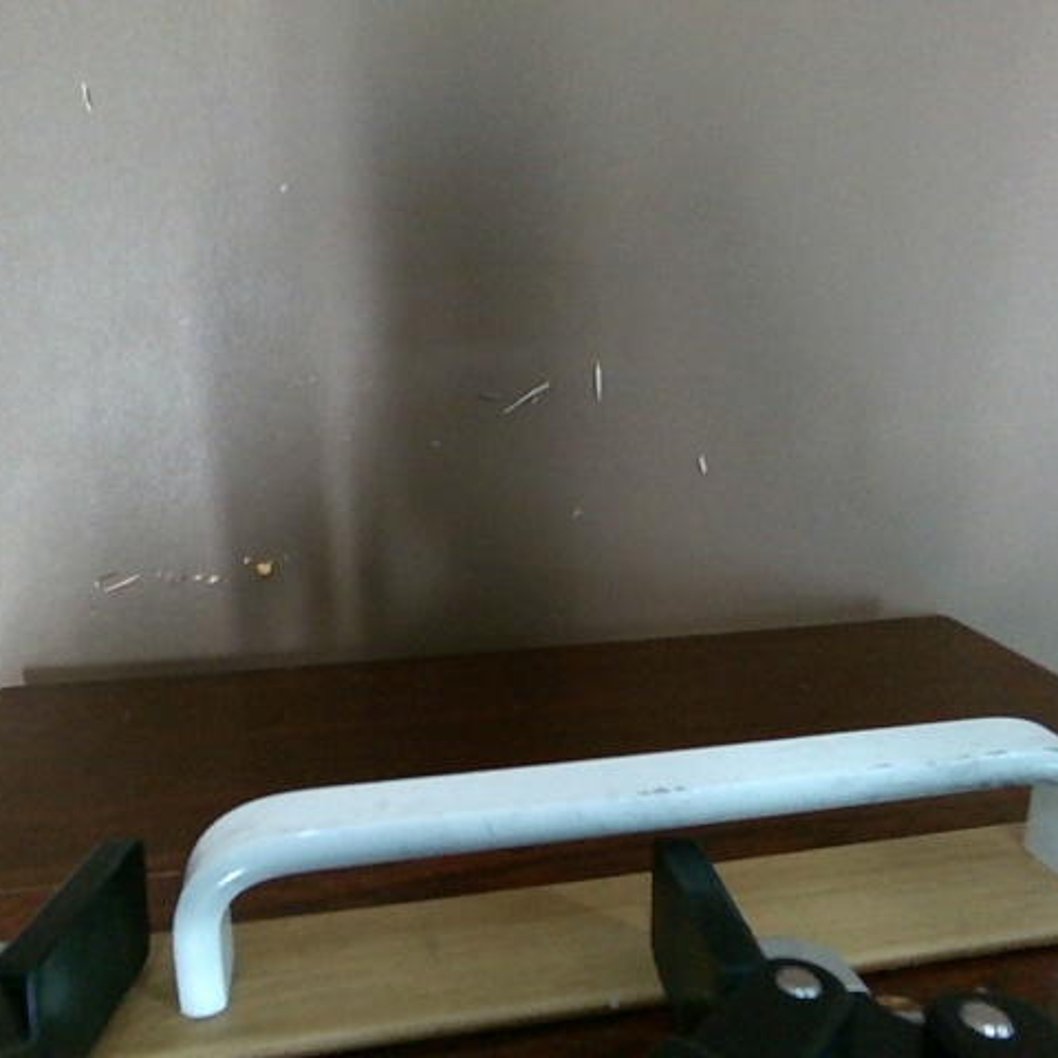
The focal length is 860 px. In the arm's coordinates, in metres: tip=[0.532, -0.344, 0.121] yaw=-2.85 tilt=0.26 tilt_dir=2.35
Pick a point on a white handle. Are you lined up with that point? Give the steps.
White handle: at (391, 821)
Spot straight below the gripper: (396, 861)
Offset right in the picture ~ -0.002 m
Offset up in the picture ~ 0.032 m
Picture right, in the arm's axes = (cos(yaw), sin(yaw)) = (cos(-2.85), sin(-2.85)) = (-0.958, -0.287)
Picture up, in the arm's axes = (-sin(yaw), cos(yaw)) = (0.287, -0.958)
Move = offset right * picture right + offset up * picture up = -0.002 * (-0.958, -0.287) + 0.032 * (0.287, -0.958) = (0.011, -0.030) m
Target = tip + move = (0.532, -0.344) + (0.011, -0.030) = (0.543, -0.374) m
Length of the move = sqrt(0.011**2 + (-0.030)**2) = 0.032 m
Lined up (within 0.02 m)? 0.032 >= 0.02, so no
